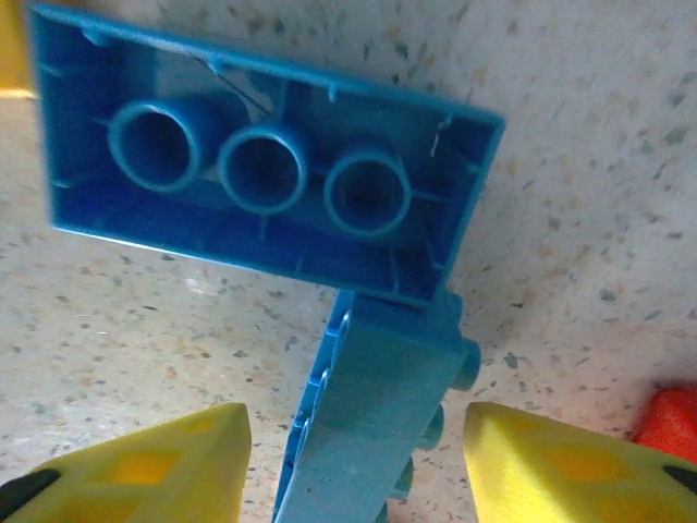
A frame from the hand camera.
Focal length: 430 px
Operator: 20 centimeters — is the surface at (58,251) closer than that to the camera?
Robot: yes
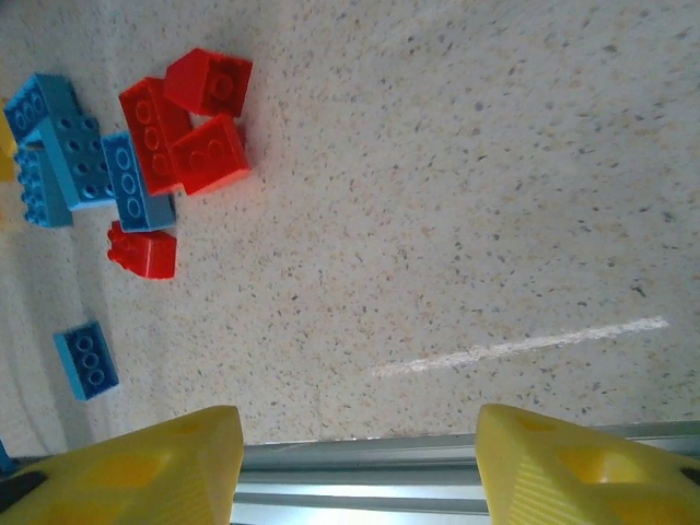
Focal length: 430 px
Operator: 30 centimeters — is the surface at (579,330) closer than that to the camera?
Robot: yes
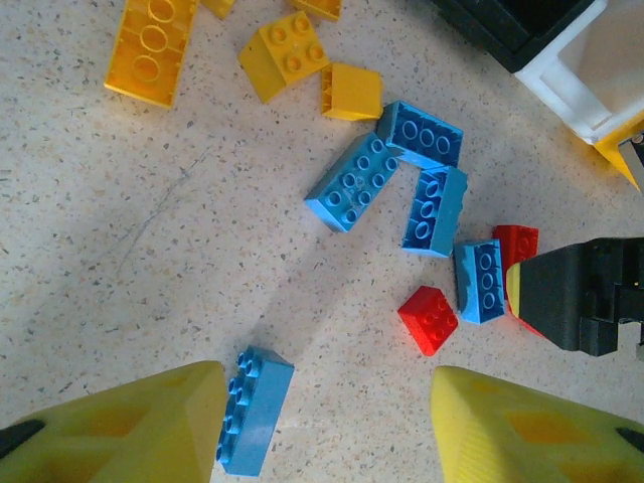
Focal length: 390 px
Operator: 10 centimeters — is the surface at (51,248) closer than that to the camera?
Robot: no
